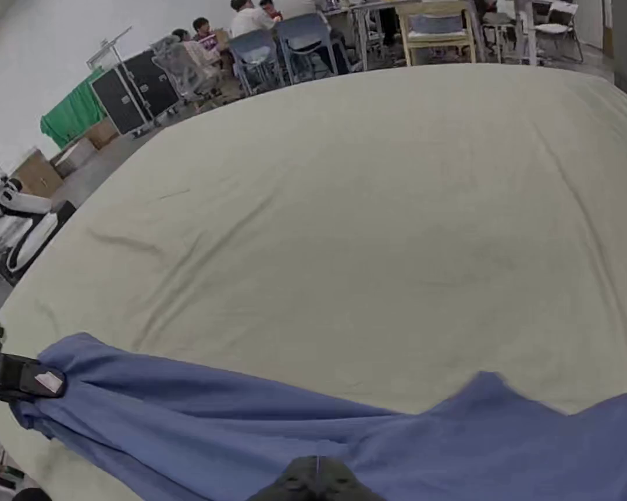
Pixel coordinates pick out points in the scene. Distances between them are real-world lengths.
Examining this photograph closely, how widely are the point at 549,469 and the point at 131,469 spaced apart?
1.276ft

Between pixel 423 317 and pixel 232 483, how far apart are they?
0.236 m

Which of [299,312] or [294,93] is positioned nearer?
[299,312]

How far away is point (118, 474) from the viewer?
0.821ft

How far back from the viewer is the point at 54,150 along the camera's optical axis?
23.898 ft

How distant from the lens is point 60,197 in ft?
15.310

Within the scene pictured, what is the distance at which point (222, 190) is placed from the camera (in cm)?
68.7

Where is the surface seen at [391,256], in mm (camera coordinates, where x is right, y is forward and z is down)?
(94, 396, 6)

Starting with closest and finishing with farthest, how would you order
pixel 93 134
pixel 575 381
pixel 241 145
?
pixel 575 381
pixel 241 145
pixel 93 134

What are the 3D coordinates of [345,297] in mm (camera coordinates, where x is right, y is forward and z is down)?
(36, 368, 52)

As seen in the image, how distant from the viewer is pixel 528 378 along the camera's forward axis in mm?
236

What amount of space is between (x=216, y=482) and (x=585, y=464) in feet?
0.957

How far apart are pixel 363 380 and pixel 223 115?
1297 millimetres

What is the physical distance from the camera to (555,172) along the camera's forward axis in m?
0.437

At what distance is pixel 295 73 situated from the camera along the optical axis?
337.0 centimetres

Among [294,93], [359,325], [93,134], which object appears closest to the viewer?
[359,325]

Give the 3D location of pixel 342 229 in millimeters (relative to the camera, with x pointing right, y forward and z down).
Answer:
(40, 462, -29)

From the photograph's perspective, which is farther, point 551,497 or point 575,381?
point 575,381

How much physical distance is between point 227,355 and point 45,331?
0.518m

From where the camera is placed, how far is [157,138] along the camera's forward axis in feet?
4.938

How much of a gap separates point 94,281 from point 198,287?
12.94 inches

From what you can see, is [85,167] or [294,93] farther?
[85,167]

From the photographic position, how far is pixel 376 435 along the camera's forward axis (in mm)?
233
